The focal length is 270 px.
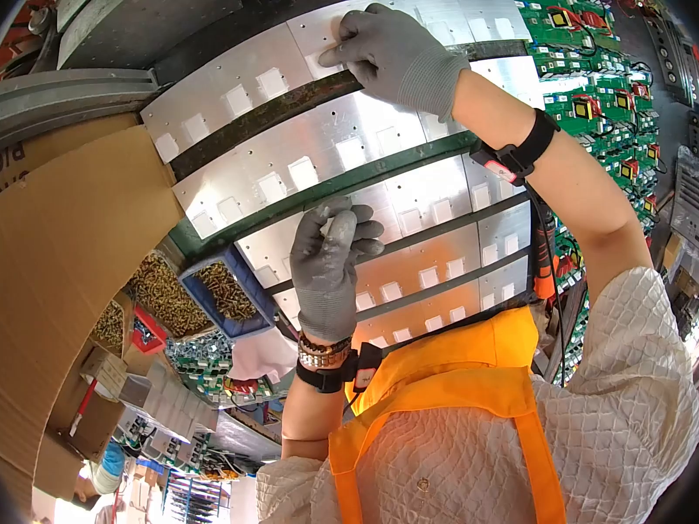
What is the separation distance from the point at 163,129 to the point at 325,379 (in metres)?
0.365

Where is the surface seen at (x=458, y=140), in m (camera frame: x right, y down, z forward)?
(0.149, -0.162, 0.315)

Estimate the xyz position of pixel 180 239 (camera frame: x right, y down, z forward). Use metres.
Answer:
(-0.257, -0.033, 0.350)

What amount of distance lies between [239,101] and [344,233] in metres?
0.197

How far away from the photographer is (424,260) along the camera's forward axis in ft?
1.247

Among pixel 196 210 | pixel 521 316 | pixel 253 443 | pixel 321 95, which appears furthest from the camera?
pixel 253 443

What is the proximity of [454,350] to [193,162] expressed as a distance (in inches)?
18.93

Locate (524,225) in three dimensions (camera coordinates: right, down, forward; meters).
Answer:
(0.284, -0.055, 0.364)

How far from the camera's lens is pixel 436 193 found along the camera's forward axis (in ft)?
1.072

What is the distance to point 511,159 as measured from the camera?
20.3 cm

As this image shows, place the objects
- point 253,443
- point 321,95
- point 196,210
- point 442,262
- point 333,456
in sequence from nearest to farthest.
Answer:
point 333,456
point 321,95
point 196,210
point 442,262
point 253,443

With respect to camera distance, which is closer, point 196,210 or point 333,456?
point 333,456

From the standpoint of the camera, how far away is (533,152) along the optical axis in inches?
7.15

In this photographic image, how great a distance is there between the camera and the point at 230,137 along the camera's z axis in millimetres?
290

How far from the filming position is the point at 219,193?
302 millimetres

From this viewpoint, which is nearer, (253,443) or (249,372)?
(249,372)

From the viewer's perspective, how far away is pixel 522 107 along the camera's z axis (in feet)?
0.543

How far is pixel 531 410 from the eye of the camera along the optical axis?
0.521 feet

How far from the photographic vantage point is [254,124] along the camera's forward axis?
0.940 ft

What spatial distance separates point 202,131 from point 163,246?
0.583 feet

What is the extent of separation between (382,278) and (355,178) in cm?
14.8

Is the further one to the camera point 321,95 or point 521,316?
point 521,316

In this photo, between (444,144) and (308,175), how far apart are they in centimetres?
18.4
